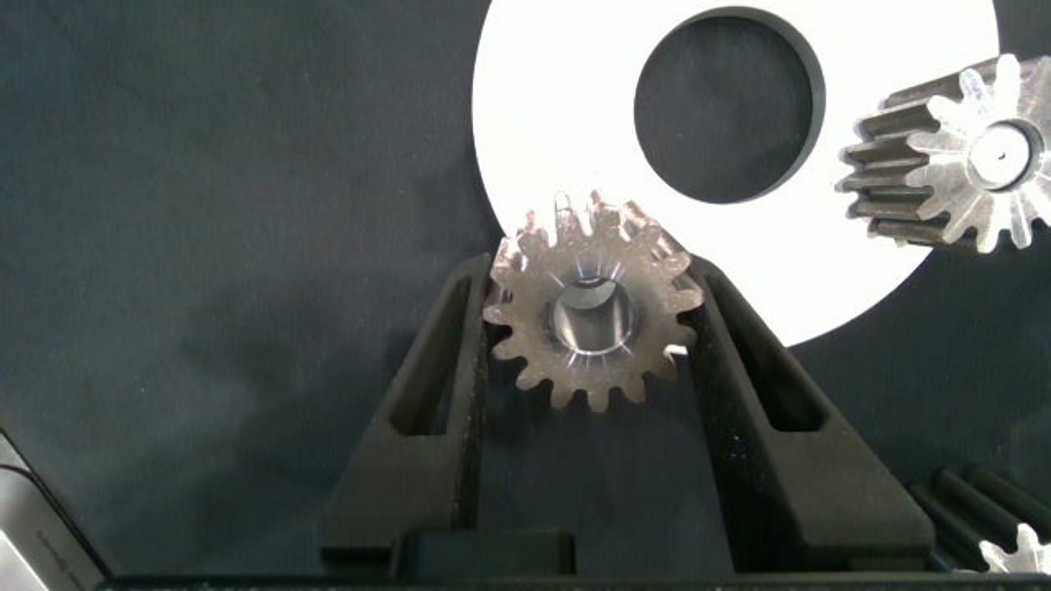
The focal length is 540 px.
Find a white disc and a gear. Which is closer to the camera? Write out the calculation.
White disc: pixel (564, 48), depth ~ 13.9 cm
Gear: pixel (588, 296), depth ~ 10.7 cm
Comparison: 10.7 < 13.9
Answer: gear
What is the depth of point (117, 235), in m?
0.161
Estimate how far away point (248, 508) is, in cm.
17.6
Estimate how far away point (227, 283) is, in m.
0.162
